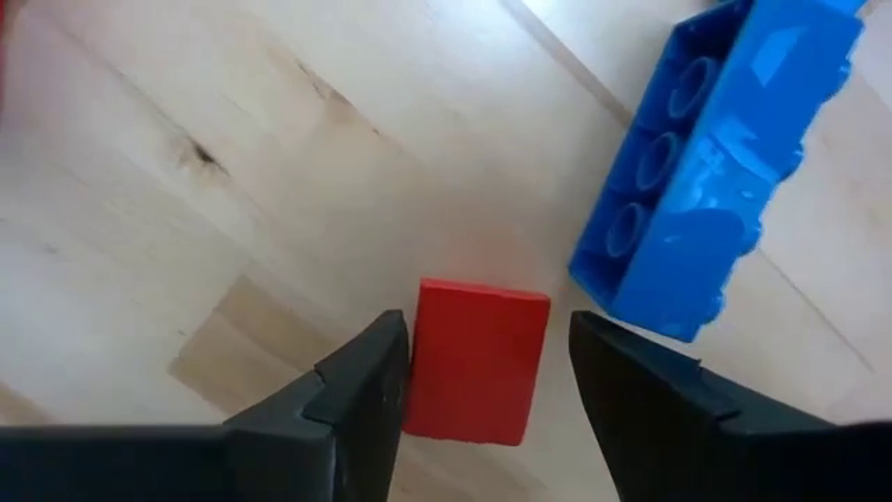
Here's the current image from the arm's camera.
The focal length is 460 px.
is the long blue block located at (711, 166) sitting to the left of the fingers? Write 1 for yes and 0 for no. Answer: 0
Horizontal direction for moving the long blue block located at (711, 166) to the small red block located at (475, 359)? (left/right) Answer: left
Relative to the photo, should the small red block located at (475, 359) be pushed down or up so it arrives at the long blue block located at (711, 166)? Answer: up
